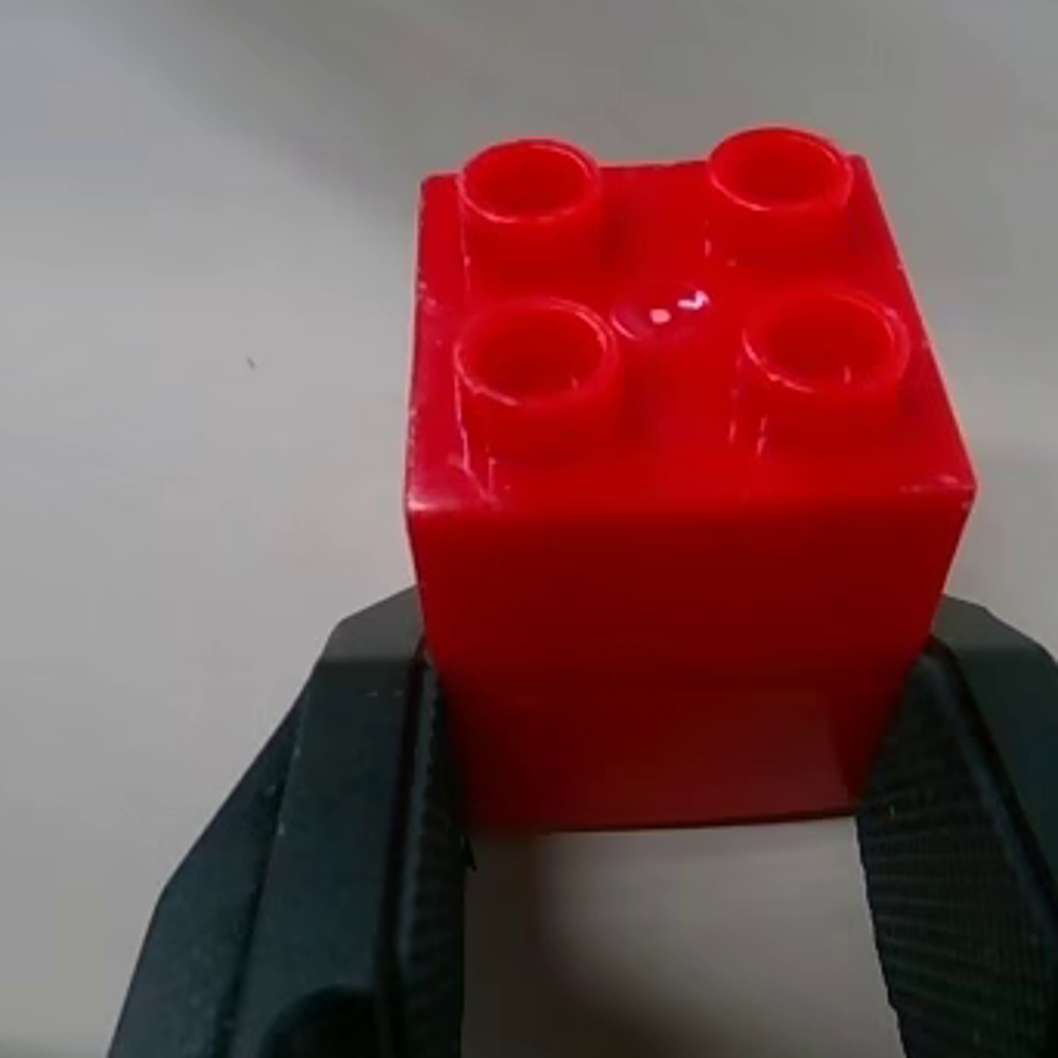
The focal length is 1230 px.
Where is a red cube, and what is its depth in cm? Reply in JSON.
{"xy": [691, 487], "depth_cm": 6.7}
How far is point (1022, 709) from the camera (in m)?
0.071
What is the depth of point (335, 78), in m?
0.145
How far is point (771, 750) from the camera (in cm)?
8.1
